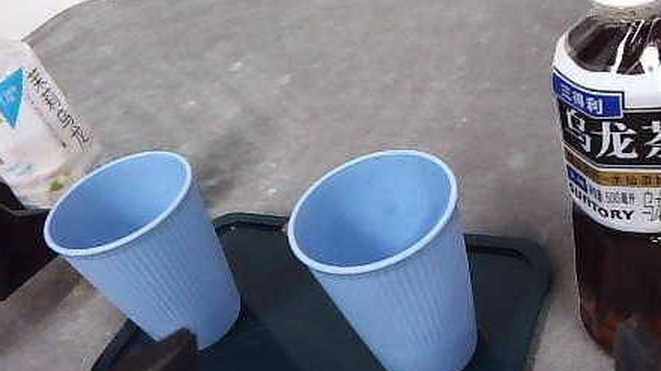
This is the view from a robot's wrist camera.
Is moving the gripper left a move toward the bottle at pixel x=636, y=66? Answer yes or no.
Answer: No
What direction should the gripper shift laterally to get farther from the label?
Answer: Left
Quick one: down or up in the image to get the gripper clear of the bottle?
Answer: Down
